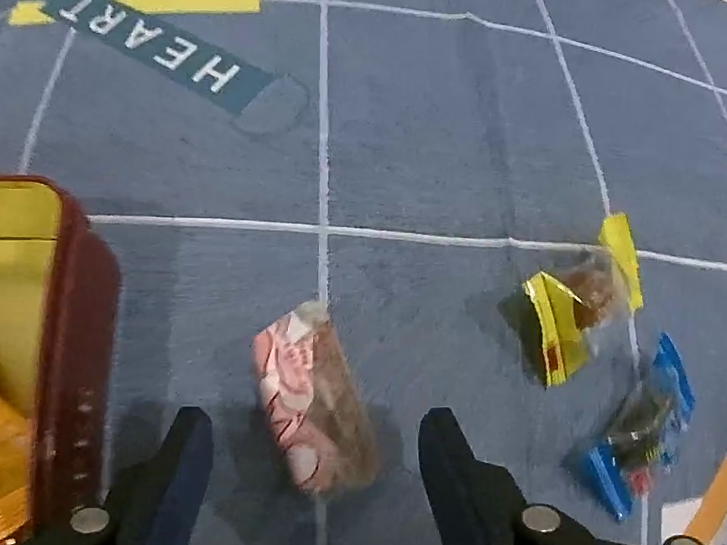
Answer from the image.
### If the red tin at (81, 322) were knocked straight sideways toward the closer of the photo's left and right edges, which edge would it head for, right or left?
Options: right | left
left

### If this photo were flipped top to bottom, would the pink snack bar appear to the right or left of the blue-wrapped snack at (642, 432)?
Options: right | left
left

### Pick the item nearer the photo's right edge: the pink snack bar or the yellow-wrapped snack at (576, 305)?
Options: the pink snack bar | the yellow-wrapped snack
the yellow-wrapped snack

### To bring the yellow-wrapped snack at (576, 305) to the middle of the view, should the image content be dragged left or right?
Options: right | left
left

### To slide the blue-wrapped snack at (642, 432) to the horizontal centre of the photo, which way should it move, left or right?
Options: right | left
left

